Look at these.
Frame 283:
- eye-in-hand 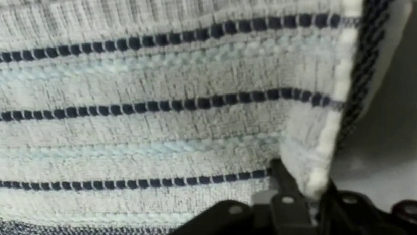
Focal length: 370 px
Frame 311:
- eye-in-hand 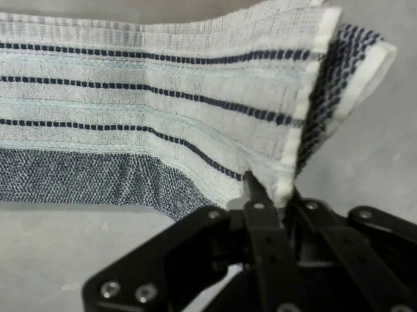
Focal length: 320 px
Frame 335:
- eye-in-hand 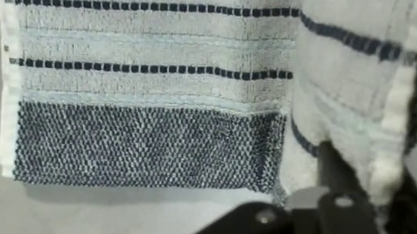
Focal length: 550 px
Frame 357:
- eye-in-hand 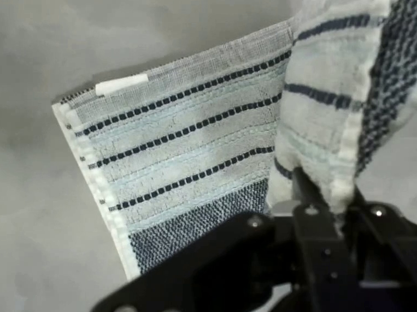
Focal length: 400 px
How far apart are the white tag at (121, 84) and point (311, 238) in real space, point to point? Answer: My estimate is 0.251 m.
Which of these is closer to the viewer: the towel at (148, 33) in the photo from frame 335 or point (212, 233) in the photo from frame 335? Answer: Looks like point (212, 233) in the photo from frame 335.
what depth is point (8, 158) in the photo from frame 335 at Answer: That's 0.375 m.
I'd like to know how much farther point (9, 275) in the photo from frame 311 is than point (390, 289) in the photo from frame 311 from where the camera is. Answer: Point (9, 275) in the photo from frame 311 is 0.286 m farther back.
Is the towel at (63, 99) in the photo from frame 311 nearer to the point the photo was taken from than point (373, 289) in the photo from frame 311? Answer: No
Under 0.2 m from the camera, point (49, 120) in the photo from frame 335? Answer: No
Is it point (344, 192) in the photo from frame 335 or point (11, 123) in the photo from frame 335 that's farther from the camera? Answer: It would be point (11, 123) in the photo from frame 335.
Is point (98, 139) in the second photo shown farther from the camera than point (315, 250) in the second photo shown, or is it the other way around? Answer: It would be point (98, 139) in the second photo shown.
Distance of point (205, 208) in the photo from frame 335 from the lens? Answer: It's 0.401 m away.
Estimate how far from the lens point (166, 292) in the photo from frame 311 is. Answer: I'd say 0.086 m.
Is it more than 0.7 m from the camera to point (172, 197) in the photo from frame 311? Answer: No
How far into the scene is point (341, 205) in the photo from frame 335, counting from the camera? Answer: Estimated at 0.124 m.
